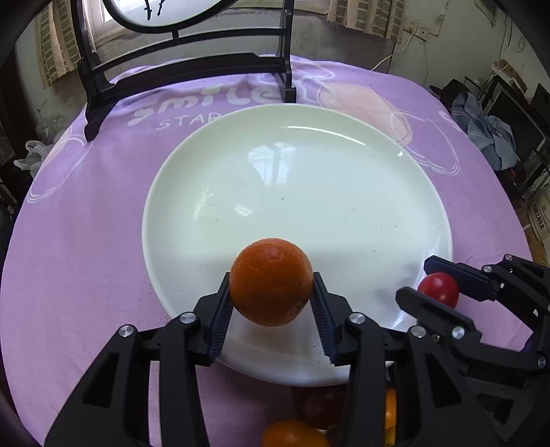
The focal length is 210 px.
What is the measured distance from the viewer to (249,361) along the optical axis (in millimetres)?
94

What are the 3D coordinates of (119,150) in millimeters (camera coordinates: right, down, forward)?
(-192, -96, 203)

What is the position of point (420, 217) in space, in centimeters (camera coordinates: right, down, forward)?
(14.1, -0.8, 16.5)

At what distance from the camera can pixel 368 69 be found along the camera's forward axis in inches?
29.61

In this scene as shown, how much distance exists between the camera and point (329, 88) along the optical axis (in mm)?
289

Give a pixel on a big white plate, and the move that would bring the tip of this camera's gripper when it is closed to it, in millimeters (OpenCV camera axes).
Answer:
(309, 179), offset (35, -79, 60)

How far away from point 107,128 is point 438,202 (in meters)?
0.460

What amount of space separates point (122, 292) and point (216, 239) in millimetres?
91

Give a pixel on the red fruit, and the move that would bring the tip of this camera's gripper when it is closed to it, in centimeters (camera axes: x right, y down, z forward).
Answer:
[439, 289], offset (9.7, 0.1, -4.1)

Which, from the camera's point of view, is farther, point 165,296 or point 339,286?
point 339,286

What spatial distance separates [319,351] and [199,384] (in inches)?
3.30

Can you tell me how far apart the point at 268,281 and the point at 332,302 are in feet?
0.099

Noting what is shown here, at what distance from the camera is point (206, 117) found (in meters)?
0.231

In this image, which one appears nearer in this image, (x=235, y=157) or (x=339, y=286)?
(x=339, y=286)

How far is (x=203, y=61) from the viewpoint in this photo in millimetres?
249

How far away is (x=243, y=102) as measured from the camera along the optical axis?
25.4cm

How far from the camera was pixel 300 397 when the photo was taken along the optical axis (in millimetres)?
107

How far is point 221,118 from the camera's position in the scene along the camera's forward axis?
0.189 meters

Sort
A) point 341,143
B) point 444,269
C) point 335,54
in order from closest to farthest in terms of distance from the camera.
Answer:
point 444,269 < point 341,143 < point 335,54
